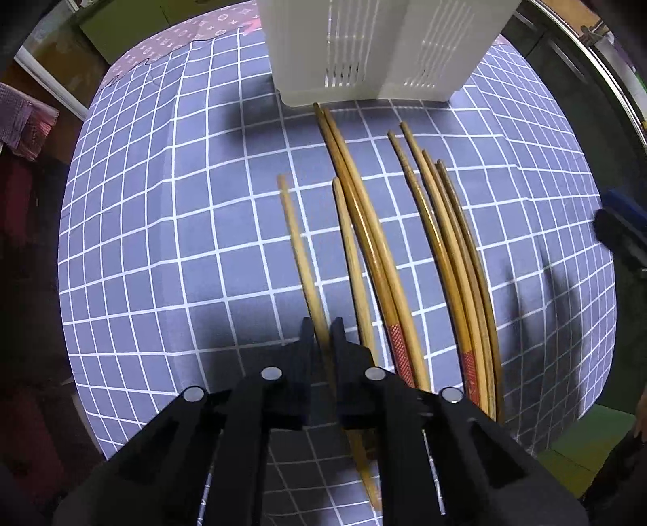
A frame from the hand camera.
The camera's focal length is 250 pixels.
The distance from the camera to the checked cloth located at (162, 243) is 13.5 cm.
The chopsticks located at (384, 252) lie at roughly 13.0 cm from the camera.
Behind point (464, 356), at a greater camera distance, sits point (230, 90), by 2.1 cm.
From the chopsticks located at (384, 252) to the checked cloth located at (162, 243) it is 13.5 cm.
A straight line from point (352, 194) to point (336, 272) would be 4.5 cm long.
The distance from the camera to point (517, 206) comes out to 14.0 cm.
Looking through the camera, point (352, 194) is about 13.5 cm away.
